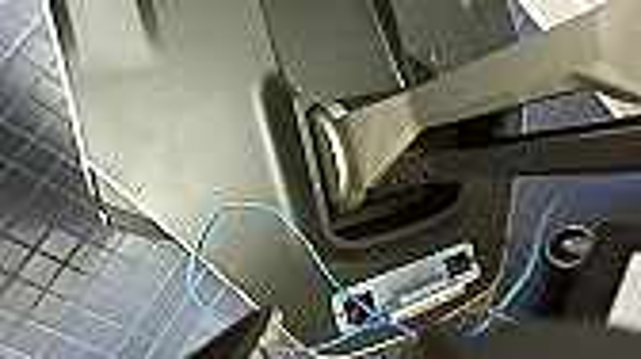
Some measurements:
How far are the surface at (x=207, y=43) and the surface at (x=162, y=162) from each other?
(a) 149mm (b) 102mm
a

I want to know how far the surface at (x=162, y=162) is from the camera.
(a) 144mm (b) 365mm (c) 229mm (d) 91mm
b

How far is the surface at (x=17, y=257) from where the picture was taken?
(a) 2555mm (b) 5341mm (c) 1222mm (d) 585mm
d

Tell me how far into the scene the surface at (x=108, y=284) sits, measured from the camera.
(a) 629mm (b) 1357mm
a

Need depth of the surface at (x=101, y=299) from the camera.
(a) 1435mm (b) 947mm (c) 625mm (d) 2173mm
c

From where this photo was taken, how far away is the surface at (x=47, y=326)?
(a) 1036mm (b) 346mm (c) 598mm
c

